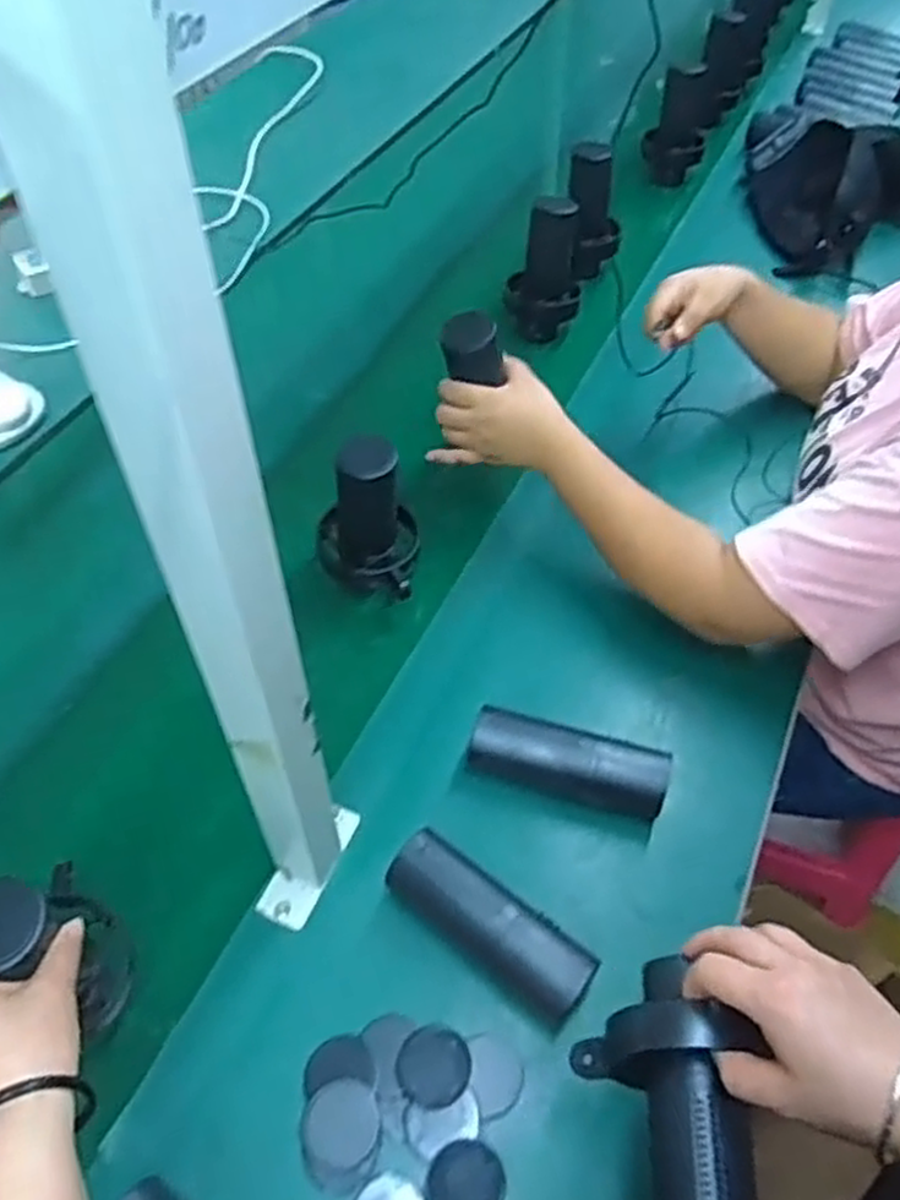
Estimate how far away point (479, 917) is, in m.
0.64
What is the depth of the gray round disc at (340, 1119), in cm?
59.2
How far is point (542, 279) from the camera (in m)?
1.03
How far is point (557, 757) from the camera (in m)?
0.72
